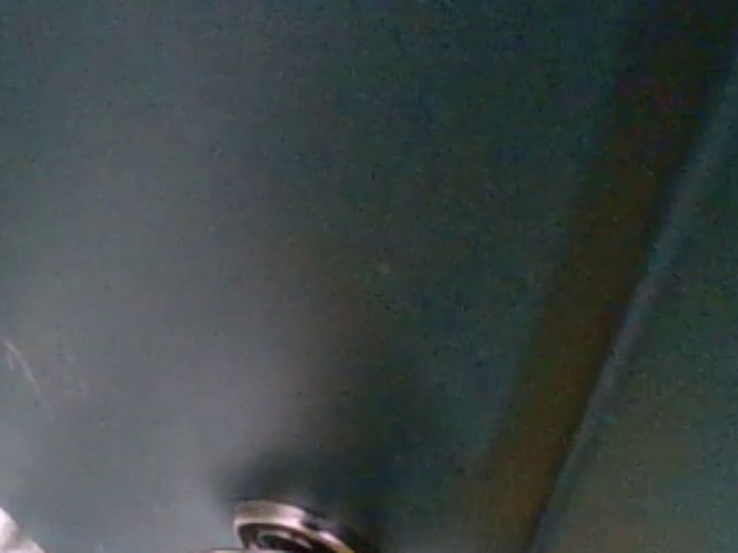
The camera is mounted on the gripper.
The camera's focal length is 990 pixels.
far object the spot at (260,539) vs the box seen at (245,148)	The spot at (260,539).
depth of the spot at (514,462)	6.1 cm.
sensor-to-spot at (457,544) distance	7.3 cm.
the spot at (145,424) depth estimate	7.2 cm.
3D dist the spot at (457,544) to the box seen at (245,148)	4.0 cm.
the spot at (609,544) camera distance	6.6 cm.
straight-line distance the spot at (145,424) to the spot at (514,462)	2.8 cm.
